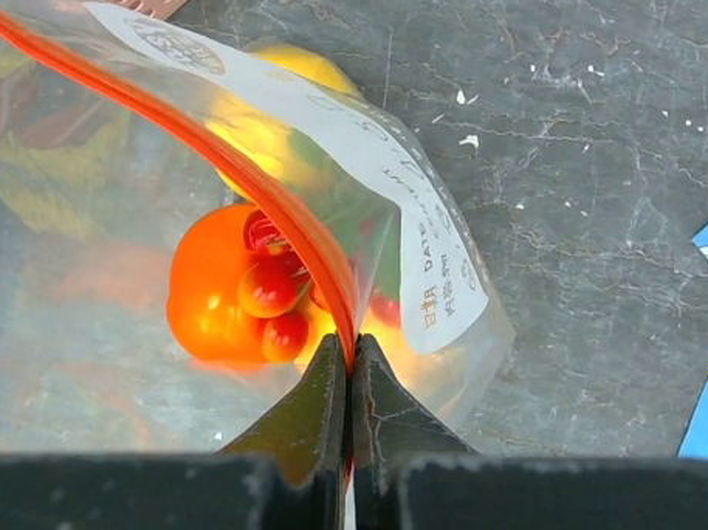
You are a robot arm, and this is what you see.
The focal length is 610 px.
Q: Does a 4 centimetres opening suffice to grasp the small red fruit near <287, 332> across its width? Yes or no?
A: Yes.
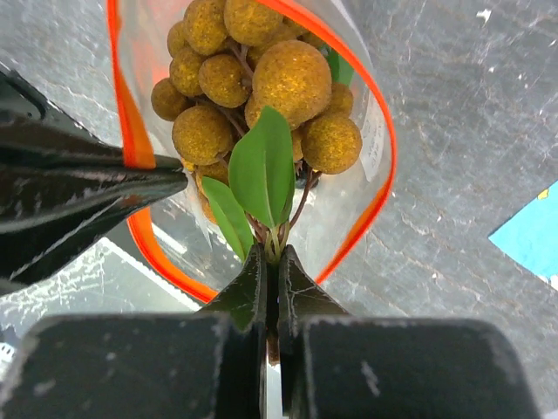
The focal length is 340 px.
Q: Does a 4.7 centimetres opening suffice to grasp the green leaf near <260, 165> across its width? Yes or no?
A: Yes.
